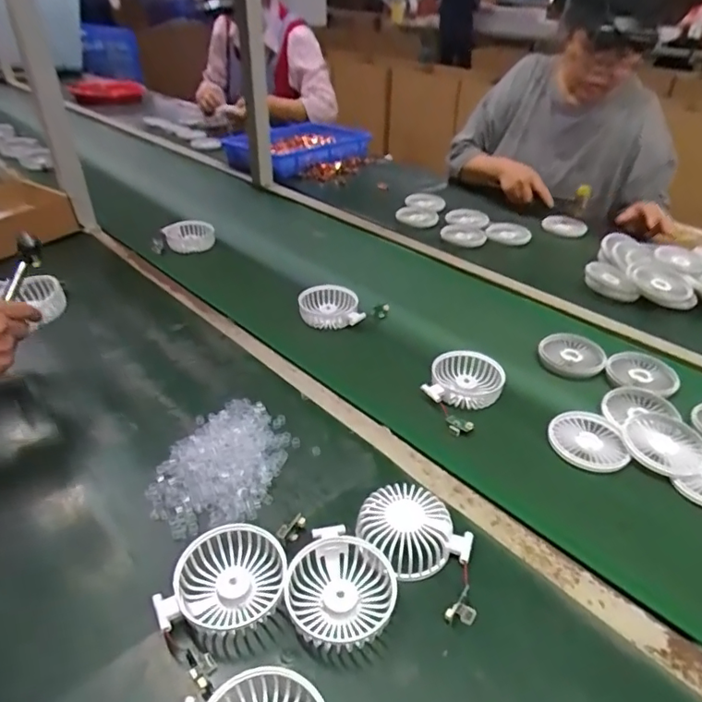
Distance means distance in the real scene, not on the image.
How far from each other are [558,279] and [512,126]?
39.7 centimetres

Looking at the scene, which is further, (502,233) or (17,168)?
(17,168)

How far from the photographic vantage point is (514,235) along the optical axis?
1072 mm

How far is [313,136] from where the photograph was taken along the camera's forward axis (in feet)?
5.334

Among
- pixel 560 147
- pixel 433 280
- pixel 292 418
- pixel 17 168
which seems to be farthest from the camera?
pixel 17 168

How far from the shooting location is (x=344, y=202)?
52.20 inches

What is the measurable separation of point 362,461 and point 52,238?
88.2cm

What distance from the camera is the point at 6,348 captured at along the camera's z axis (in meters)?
0.589

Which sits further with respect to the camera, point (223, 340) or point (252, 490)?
point (223, 340)

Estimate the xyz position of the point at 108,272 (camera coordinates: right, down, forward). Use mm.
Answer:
(-437, -140, 957)

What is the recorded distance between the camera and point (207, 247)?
1055 millimetres

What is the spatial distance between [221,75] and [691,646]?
2.090 meters

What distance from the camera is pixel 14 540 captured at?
0.567 metres

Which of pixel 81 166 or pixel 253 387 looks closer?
pixel 253 387

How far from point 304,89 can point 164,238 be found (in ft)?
3.235

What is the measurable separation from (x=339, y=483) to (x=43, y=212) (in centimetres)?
91.4

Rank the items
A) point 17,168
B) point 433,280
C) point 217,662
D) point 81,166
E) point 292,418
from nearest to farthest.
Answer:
point 217,662 → point 292,418 → point 433,280 → point 17,168 → point 81,166

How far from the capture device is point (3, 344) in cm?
58.3

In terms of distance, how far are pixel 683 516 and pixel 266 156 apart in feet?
3.489

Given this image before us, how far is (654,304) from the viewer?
865mm

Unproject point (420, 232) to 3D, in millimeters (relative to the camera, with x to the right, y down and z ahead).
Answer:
(147, -249, 1112)

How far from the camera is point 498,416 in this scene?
0.652 m

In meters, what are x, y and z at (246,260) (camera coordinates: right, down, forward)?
(-0.209, -0.181, 1.055)
